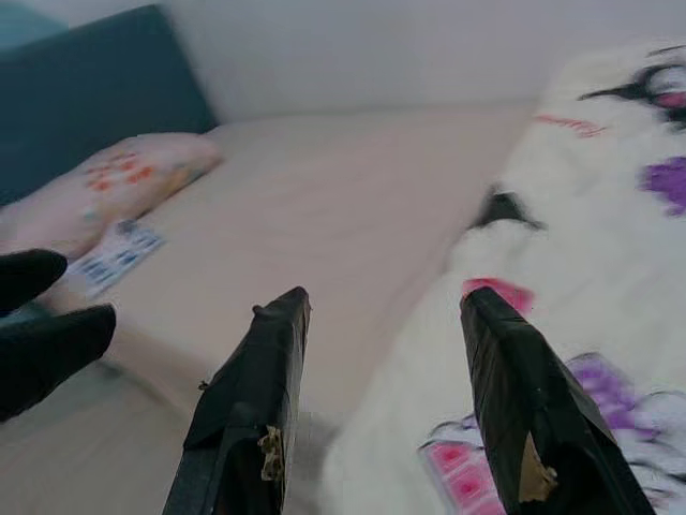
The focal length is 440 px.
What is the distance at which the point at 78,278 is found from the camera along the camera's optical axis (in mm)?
964

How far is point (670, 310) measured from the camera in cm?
42.3

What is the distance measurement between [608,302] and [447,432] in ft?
0.72

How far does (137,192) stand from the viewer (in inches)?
45.11

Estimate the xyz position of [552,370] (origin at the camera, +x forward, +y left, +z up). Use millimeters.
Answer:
(72, -35, -19)

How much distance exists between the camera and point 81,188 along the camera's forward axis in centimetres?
110.0

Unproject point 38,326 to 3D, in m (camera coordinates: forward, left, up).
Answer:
(0.154, 0.107, -0.026)

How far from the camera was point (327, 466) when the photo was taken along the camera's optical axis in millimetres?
440

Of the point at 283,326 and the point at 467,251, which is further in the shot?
the point at 467,251

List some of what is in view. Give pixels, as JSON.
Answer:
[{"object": "dark headboard", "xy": [97, 86]}]

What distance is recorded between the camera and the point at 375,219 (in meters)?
0.81

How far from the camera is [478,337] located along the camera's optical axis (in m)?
0.09

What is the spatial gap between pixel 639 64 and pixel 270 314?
37.70 inches

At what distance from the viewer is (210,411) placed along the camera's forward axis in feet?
0.22

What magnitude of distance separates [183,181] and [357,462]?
3.321 ft

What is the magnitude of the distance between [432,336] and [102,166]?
3.458 ft

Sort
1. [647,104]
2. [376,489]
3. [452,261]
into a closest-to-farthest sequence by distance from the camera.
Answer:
1. [376,489]
2. [452,261]
3. [647,104]

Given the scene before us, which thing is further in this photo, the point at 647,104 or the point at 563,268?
the point at 647,104
